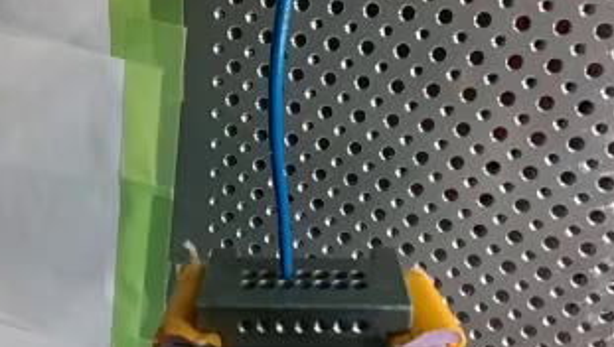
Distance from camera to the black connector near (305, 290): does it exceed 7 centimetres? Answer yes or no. yes
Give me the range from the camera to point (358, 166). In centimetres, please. around 36.5 centimetres
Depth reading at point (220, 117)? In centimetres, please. around 37.8 centimetres
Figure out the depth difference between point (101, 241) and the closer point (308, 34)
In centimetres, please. around 8.2 centimetres
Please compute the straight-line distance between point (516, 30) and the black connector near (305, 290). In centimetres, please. around 25.6 centimetres
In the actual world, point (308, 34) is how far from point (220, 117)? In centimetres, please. around 7.7 centimetres
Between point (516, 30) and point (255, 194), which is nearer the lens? point (516, 30)
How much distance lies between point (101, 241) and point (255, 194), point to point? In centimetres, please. around 12.9 centimetres
